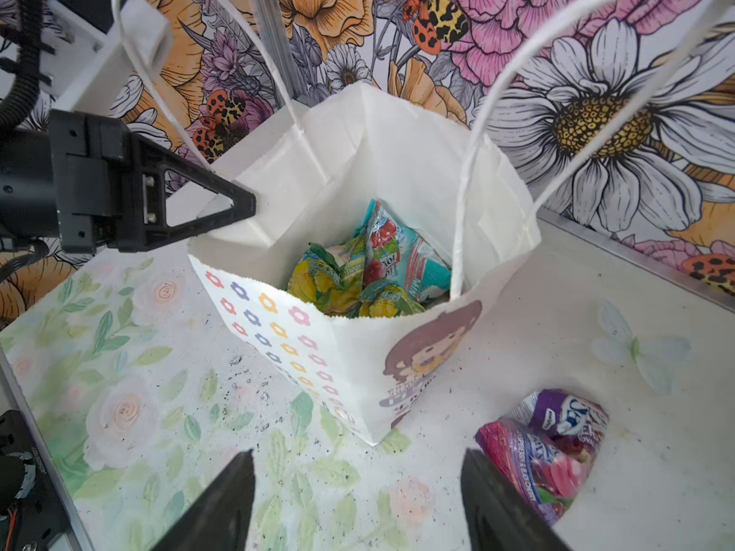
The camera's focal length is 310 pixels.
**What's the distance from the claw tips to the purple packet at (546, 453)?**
~26.4 centimeters

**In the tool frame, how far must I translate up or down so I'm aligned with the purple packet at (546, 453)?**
down by 15.9 centimeters

